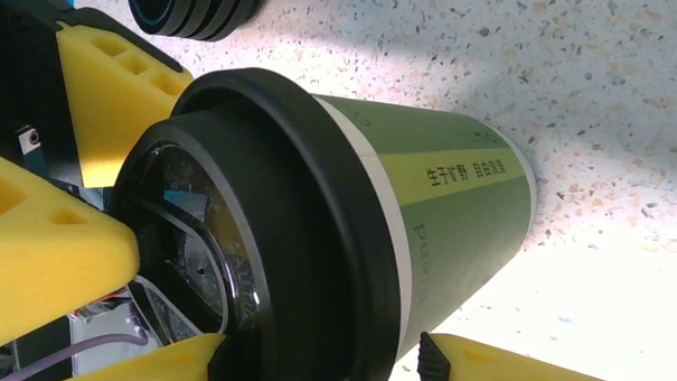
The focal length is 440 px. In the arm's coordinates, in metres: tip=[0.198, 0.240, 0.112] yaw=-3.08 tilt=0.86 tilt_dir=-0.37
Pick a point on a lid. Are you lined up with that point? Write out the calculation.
Lid: pixel (285, 254)
Where the gripper would land if it went straight down: (327, 354)
Error right in the image ~ 0.005 m (measured in the arm's xy plane; from this camera angle, the point appears left of the landing spot)
Error up in the image ~ 0.026 m
Image right, in the arm's axes = (cos(yaw), sin(yaw)) = (cos(-3.08), sin(-3.08)) = (-0.998, -0.062)
Image up, in the arm's axes = (-sin(yaw), cos(yaw)) = (0.062, -0.998)
Move = error right * image right + error up * image up = 0.005 * (-0.998, -0.062) + 0.026 * (0.062, -0.998) = (-0.003, -0.026) m
Target = tip + move = (0.198, 0.240) + (-0.003, -0.026) = (0.195, 0.214) m
Length of the move = sqrt((-0.003)**2 + (-0.026)**2) = 0.026 m
Lined up (within 0.02 m)? 0.026 >= 0.02, so no
